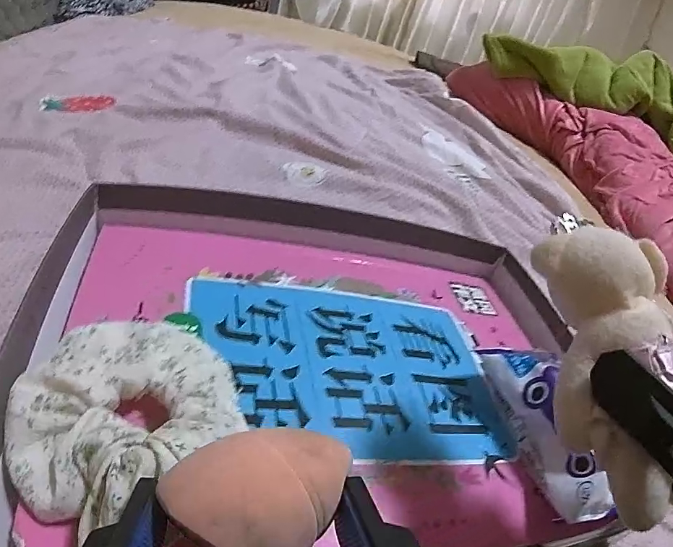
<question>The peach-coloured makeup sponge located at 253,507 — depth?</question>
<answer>8.8 cm</answer>
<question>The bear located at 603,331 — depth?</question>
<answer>13.0 cm</answer>
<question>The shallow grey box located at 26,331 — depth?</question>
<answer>14.4 cm</answer>
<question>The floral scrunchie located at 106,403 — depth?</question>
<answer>12.2 cm</answer>
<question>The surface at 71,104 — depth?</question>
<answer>37.2 cm</answer>
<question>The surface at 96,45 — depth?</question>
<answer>53.8 cm</answer>
